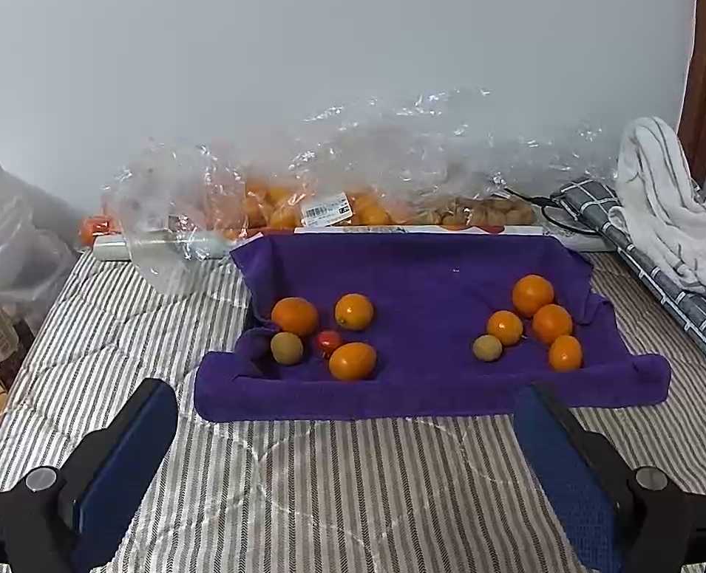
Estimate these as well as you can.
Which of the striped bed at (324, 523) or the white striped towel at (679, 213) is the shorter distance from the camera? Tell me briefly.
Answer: The striped bed, it seems.
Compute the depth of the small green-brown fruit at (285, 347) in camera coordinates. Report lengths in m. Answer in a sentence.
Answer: The camera is 0.37m from the small green-brown fruit at (285, 347).
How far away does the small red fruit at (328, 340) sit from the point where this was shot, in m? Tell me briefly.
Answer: Roughly 0.38m.
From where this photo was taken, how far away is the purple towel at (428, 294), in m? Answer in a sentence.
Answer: That's 0.45m.
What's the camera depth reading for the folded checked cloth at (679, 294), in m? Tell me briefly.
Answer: Somewhere near 0.40m.
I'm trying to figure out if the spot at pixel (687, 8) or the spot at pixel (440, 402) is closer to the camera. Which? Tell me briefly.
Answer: The spot at pixel (440, 402).
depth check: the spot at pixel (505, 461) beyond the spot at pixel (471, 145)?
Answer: no
